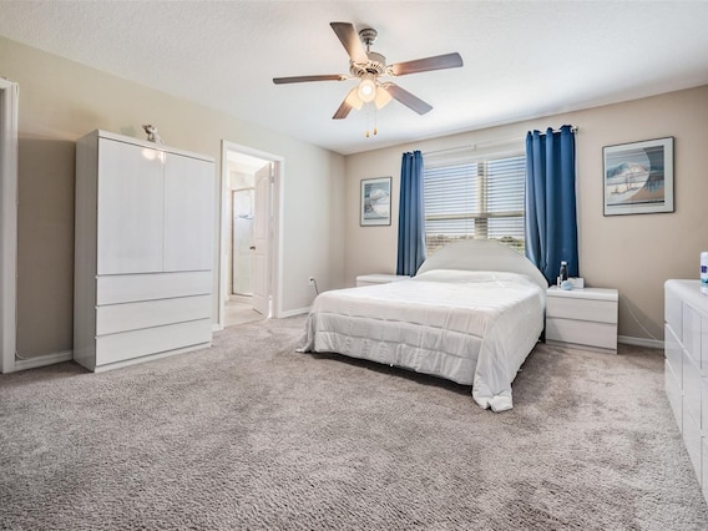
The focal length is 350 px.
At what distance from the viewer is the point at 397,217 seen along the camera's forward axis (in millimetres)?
5253

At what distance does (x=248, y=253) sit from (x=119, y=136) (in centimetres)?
413

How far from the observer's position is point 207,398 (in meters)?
2.18

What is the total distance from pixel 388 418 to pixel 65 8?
3.30 m

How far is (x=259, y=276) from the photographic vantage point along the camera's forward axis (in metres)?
5.26

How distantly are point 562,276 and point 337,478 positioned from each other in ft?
10.7

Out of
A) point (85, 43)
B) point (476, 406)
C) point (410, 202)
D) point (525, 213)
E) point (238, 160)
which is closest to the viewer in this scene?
point (476, 406)

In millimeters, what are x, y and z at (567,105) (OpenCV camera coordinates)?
(2239, -1674, 3672)

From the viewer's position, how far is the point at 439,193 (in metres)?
4.89

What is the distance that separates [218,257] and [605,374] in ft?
12.3

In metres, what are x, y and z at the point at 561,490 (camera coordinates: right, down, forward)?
(0.79, 0.85, 1.33)

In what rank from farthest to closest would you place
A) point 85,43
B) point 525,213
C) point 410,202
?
point 410,202
point 525,213
point 85,43

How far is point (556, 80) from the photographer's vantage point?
10.4ft

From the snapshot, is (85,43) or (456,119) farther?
(456,119)

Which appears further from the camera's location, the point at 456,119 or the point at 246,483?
the point at 456,119

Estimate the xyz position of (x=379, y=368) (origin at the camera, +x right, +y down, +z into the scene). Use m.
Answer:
(0.20, 0.80, 2.76)

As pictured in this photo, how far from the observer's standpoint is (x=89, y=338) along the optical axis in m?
2.73

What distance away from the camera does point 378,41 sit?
266 centimetres

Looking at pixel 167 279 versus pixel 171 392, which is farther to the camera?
pixel 167 279

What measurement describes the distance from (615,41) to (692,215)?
185cm

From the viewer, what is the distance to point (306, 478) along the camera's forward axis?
1.41 metres

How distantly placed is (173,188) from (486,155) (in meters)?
3.56

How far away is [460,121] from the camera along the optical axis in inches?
166
